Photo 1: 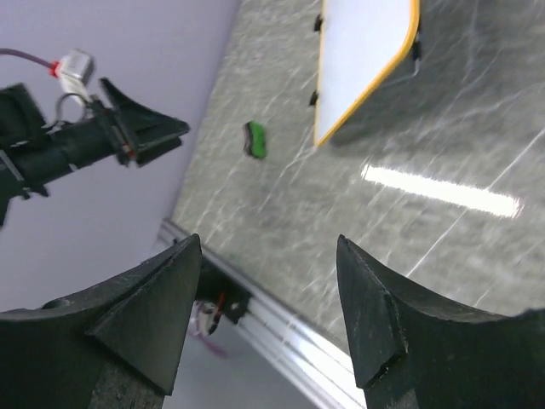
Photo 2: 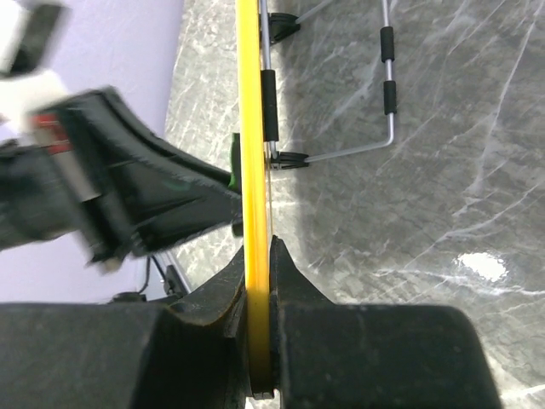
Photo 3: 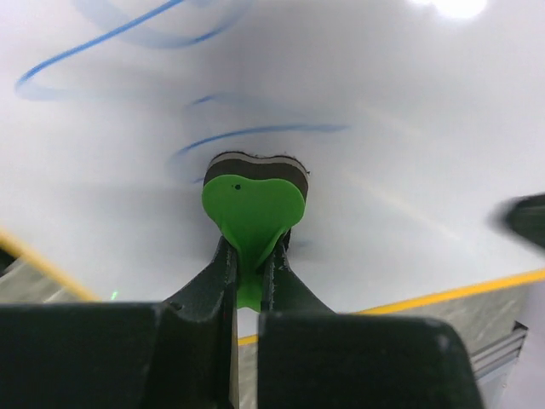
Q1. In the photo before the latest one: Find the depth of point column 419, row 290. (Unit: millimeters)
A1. Somewhere near 267 millimetres.

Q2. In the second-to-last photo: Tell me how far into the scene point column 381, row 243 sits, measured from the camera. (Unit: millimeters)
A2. I'd estimate 294 millimetres.

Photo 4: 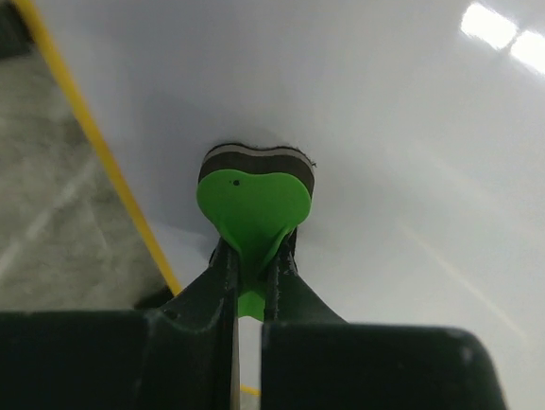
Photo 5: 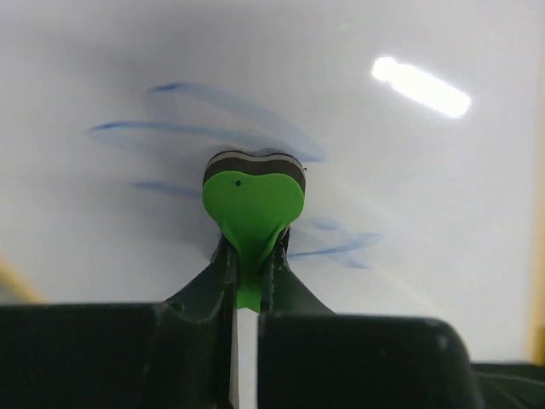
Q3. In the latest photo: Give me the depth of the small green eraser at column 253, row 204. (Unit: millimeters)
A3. I'd estimate 121 millimetres.

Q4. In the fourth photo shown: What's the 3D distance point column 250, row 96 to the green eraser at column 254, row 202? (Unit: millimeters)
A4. I get 34 millimetres.

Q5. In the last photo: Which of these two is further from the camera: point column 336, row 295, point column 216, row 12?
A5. Point column 336, row 295 is further away.

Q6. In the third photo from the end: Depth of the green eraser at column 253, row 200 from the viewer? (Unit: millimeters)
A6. It's about 115 millimetres away.

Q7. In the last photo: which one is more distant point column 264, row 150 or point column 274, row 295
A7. Probably point column 264, row 150.

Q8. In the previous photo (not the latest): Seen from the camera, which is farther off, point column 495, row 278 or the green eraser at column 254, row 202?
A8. Point column 495, row 278.

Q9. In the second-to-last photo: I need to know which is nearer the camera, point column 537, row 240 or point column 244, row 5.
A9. Point column 244, row 5 sits closer.

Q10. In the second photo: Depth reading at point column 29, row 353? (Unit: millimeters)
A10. 31 millimetres, roughly.

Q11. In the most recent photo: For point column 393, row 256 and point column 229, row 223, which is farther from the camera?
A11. Point column 393, row 256 is the farther one.

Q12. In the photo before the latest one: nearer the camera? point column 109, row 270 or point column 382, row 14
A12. The nearer one is point column 382, row 14.

